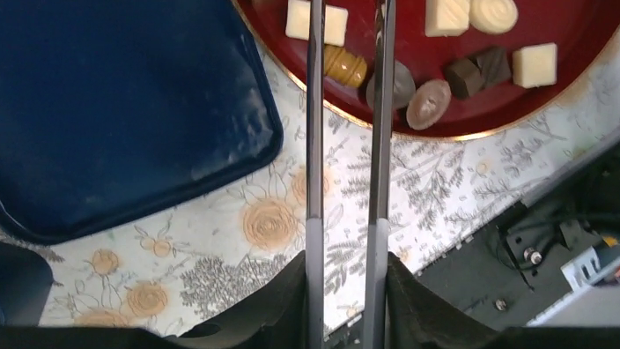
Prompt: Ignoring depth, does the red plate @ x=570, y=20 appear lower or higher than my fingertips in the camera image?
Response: Higher.

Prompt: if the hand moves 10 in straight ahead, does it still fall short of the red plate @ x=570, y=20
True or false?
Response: False.

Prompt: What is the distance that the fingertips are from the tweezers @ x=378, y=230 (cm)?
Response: Around 3.4 cm.

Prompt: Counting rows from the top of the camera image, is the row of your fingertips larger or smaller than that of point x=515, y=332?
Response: Smaller.

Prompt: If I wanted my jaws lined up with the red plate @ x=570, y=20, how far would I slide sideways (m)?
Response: Right 0.165 m.

